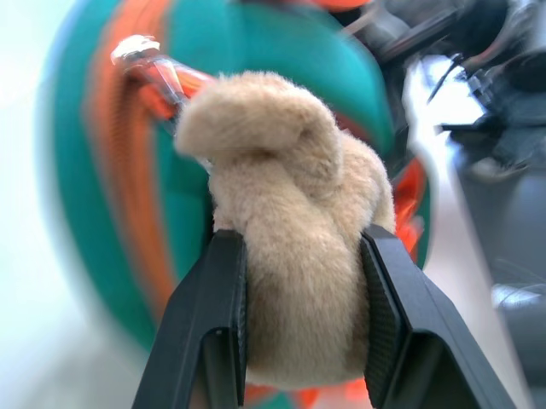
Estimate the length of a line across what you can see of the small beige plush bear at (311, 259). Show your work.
Actual span ≈ 7.6 cm
Opposite edges: (255, 72), (348, 380)
Span in pixels = √((348 − 255)² + (380 − 72)²) = 322 px
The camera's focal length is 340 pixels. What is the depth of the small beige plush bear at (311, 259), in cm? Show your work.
Depth = focal length × actual span ÷ span in pixels = 340 × 7.6 ÷ 322 = 8.0 cm
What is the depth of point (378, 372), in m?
0.071
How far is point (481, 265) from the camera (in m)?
0.302
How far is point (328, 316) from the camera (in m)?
0.072
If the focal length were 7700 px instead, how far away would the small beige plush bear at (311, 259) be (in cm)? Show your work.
Depth = focal length × actual span ÷ span in pixels = 7700 × 7.6 ÷ 322 = 181.7 cm
